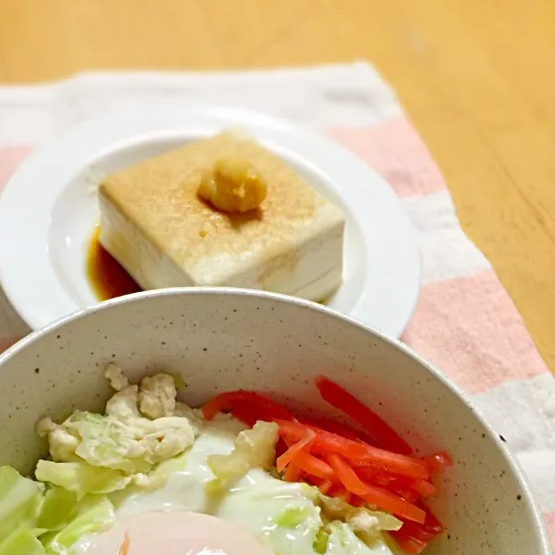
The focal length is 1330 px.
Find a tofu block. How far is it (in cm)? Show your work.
Location: (215, 236)
Edges: (100, 205), (341, 246)
Span in pixels = √((341 − 100)² + (246 − 205)²) = 244 px
Actual span ≈ 8.0 cm
Distance from the camera = focal length × actual span ÷ span in pixels = 1330 × 8.0 ÷ 244 = 43.6 cm
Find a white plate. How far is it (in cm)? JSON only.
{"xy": [134, 137], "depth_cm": 48.6}
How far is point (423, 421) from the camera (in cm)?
32.2
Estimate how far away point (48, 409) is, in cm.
32.6
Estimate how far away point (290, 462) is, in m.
0.33
